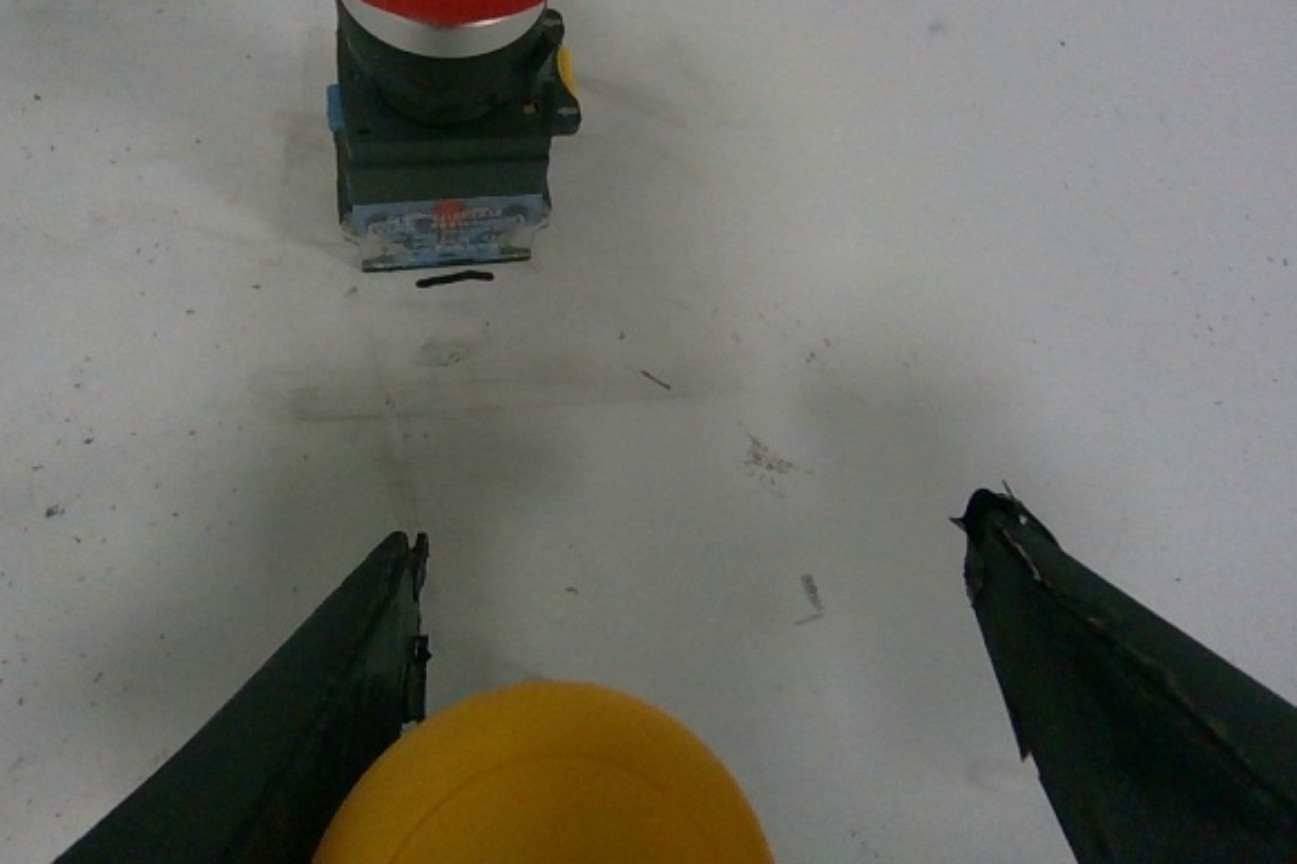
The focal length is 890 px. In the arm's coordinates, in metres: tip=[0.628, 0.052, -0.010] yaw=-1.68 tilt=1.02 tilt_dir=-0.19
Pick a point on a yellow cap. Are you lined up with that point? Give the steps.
Yellow cap: at (561, 773)
Spot straight below the gripper: (588, 625)
Gap right in the picture ~ -0.013 m
Gap up in the picture ~ -0.025 m
Picture right, in the arm's axes = (cos(yaw), sin(yaw)) = (cos(-1.68), sin(-1.68)) = (-0.109, -0.994)
Picture up, in the arm's axes = (-sin(yaw), cos(yaw)) = (0.994, -0.109)
Move = gap right * picture right + gap up * picture up = -0.013 * (-0.109, -0.994) + (-0.025) * (0.994, -0.109) = (-0.023, 0.016) m
New position = tip + move = (0.628, 0.052) + (-0.023, 0.016) = (0.605, 0.068) m
Length of the move = sqrt((-0.023)**2 + 0.016**2) = 0.028 m
Lined up (within 0.02 m)? 0.028 >= 0.02, so no
